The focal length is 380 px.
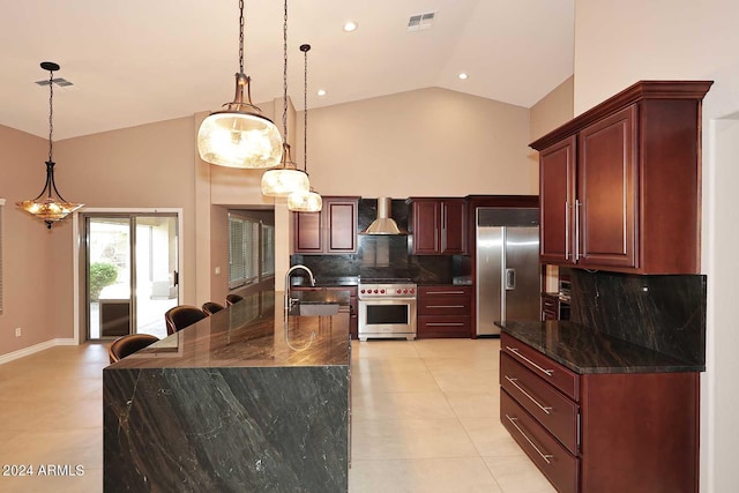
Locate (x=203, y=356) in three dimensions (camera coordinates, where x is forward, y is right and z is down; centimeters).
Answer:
(179, -78, 52)

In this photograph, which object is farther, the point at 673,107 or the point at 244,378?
the point at 673,107

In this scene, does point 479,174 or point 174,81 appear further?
point 479,174

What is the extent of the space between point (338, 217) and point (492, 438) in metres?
4.06

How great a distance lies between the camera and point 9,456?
107 inches

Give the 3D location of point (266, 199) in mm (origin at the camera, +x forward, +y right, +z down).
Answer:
(5750, -1559, -714)

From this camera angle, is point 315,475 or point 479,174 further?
point 479,174

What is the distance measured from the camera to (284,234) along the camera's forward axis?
586cm

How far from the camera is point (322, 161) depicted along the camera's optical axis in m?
6.44

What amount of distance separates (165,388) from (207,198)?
15.2ft

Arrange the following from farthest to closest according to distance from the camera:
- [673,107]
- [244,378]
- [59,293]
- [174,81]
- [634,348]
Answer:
[59,293], [174,81], [634,348], [673,107], [244,378]

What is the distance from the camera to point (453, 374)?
14.6ft

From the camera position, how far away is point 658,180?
1950mm

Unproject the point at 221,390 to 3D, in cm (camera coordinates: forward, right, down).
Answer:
(162, -63, 61)

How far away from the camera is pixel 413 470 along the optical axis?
255 centimetres

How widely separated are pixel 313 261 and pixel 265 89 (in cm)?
283

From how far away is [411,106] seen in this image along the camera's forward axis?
658 cm

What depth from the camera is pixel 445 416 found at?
11.0 feet

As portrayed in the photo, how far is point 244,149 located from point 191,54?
3039mm

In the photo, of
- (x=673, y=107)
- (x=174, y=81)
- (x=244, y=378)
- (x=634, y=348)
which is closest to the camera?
(x=244, y=378)

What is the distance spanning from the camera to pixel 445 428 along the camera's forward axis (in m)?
3.11

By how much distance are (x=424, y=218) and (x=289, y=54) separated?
310cm

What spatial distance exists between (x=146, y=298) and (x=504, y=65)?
21.0 ft
